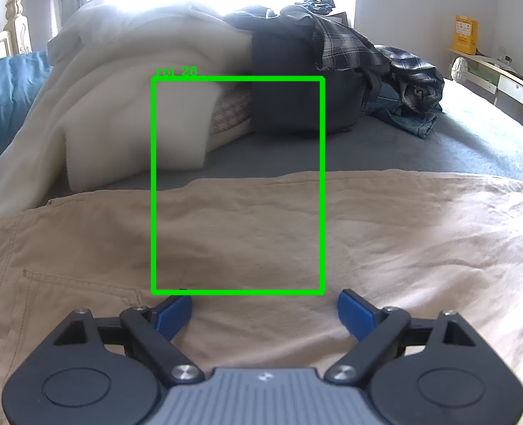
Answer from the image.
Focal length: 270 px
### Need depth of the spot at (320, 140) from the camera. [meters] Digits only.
0.285

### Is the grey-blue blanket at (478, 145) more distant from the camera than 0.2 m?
yes

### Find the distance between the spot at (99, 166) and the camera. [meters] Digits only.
0.225

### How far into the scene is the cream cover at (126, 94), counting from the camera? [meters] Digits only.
0.224

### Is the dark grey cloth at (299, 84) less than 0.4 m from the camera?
yes

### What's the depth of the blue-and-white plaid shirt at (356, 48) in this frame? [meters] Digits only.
0.257

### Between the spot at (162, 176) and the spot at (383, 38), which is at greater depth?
spot at (383, 38)

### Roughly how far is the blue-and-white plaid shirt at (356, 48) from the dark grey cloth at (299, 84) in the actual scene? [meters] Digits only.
0.093

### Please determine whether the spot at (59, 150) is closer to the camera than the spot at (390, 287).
no

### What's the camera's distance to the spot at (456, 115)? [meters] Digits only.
0.417

